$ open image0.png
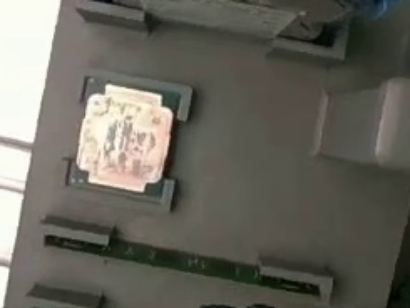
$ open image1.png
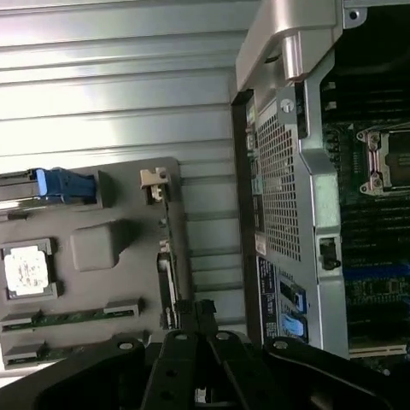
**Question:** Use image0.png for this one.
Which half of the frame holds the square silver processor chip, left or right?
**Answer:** left

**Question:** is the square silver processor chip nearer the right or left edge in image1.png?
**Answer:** left

